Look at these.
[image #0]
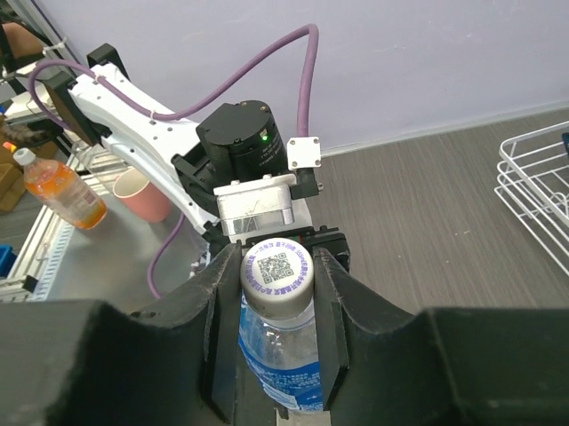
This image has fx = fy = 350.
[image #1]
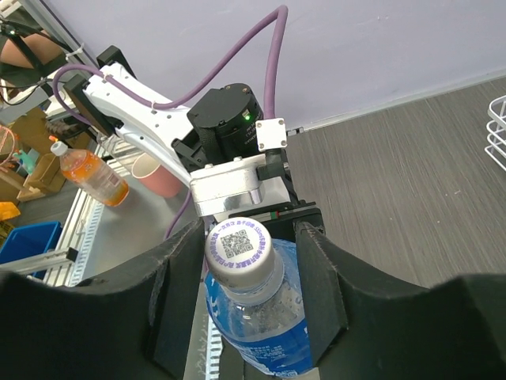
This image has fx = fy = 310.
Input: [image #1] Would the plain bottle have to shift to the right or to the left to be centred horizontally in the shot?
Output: Right
